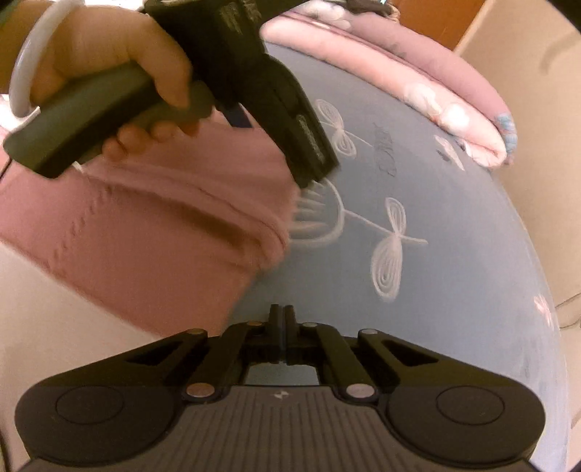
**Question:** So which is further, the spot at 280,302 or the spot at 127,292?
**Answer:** The spot at 280,302, I'd say.

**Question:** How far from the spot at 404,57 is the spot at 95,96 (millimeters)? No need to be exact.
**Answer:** Close to 710 mm.

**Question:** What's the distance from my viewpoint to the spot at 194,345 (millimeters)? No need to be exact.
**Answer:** I'd estimate 79 mm.

